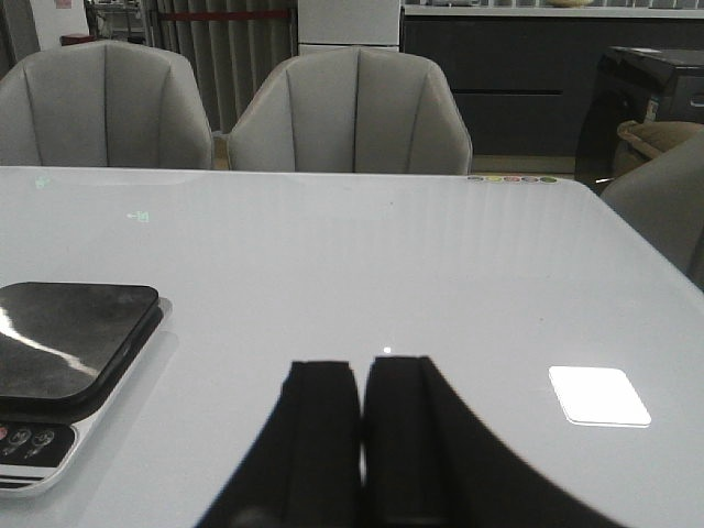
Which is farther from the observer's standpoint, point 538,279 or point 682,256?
point 682,256

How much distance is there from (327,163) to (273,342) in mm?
748

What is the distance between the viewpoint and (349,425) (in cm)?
8.7

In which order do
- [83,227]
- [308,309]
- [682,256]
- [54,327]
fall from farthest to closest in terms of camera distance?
[682,256] > [83,227] > [308,309] > [54,327]

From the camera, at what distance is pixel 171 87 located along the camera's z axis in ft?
3.594

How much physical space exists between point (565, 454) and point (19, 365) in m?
0.360

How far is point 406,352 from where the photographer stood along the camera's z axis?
1.461ft

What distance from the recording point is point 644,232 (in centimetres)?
76.2

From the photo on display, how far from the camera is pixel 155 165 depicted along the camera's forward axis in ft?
3.757

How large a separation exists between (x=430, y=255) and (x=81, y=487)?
16.01 inches

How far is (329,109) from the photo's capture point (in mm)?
1132

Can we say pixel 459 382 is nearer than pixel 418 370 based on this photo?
No

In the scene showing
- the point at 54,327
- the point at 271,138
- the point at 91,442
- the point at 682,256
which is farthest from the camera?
the point at 271,138

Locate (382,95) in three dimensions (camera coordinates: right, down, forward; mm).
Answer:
(68, -319, 1110)

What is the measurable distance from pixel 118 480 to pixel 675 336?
45.0 cm

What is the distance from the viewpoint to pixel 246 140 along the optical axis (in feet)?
3.511

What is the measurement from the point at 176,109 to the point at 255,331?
751mm

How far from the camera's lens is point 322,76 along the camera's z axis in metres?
1.121

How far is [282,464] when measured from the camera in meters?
0.075

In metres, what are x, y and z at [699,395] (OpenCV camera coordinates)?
(0.258, 0.106, 0.402)

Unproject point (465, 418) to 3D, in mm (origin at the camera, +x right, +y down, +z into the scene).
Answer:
(18, 26, 86)

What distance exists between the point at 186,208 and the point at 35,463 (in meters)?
0.477
